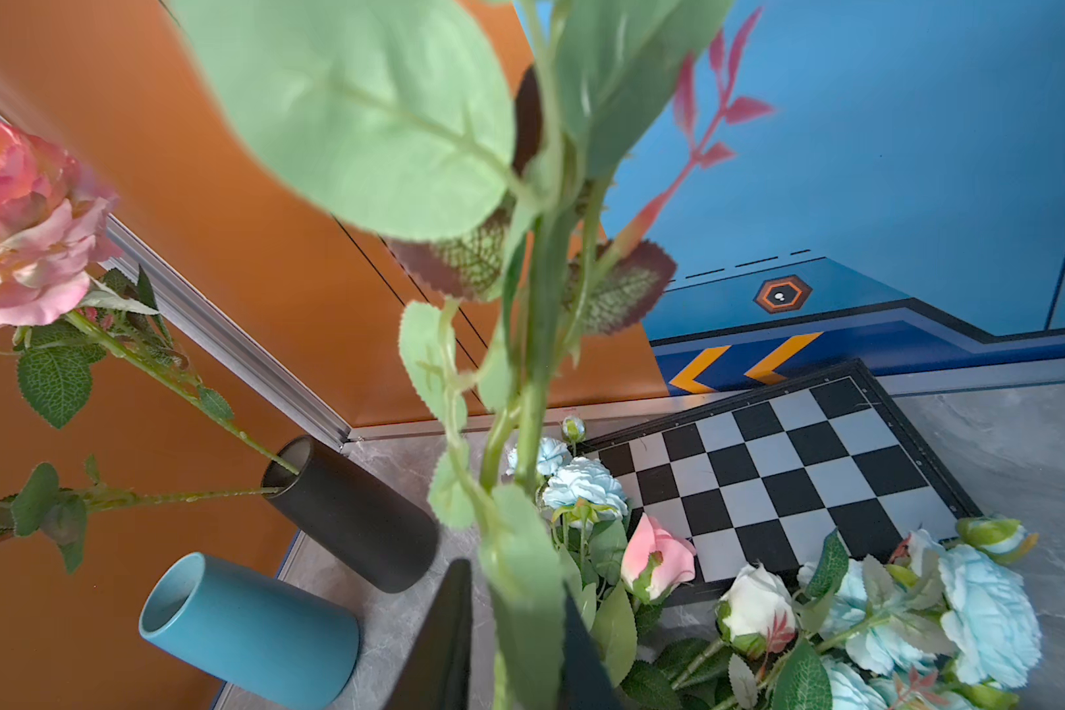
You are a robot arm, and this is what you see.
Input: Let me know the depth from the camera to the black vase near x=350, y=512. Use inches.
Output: 18.5 inches, roughly.
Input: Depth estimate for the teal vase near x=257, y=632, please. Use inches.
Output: The teal vase near x=257, y=632 sits about 16.9 inches away.
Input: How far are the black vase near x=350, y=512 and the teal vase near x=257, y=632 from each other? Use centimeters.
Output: ~12.7 centimeters
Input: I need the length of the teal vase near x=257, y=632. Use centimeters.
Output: My estimate is 22.0 centimeters.
